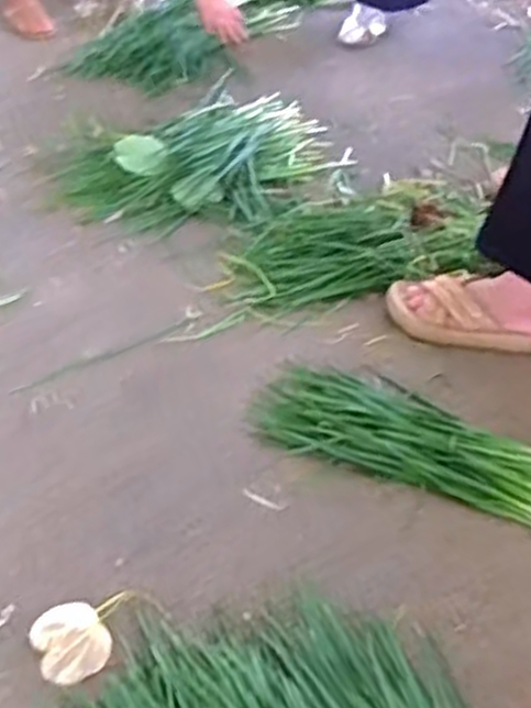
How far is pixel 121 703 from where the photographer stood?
885 millimetres

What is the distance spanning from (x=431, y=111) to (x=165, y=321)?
848 millimetres

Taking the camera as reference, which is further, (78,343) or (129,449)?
(78,343)

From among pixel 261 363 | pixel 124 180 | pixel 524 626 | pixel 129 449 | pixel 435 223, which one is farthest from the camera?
pixel 124 180

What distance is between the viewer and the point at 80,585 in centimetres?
99.7

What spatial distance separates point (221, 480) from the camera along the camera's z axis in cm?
110.0

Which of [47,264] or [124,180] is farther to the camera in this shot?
[124,180]

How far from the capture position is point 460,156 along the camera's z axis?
1613 millimetres

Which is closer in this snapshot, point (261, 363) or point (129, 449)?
point (129, 449)

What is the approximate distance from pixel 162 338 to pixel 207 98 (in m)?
0.797

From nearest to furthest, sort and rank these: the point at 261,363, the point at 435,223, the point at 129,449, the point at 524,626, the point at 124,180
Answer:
the point at 524,626
the point at 129,449
the point at 261,363
the point at 435,223
the point at 124,180

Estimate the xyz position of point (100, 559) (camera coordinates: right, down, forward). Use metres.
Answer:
(-0.197, 0.241, 1.019)

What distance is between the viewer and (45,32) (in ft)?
6.496

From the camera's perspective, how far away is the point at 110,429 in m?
1.144

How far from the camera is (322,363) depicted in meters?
1.247

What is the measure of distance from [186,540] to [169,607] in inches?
3.38

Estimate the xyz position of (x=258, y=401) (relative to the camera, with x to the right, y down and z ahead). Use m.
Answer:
(-0.010, 0.065, 1.182)

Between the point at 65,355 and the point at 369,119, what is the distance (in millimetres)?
899

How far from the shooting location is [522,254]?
1.168m

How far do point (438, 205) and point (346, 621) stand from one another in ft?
2.386

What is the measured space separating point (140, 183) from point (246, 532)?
70.9cm

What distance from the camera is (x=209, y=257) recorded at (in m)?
1.405

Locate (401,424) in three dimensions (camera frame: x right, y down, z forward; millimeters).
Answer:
(178, 90, 1128)
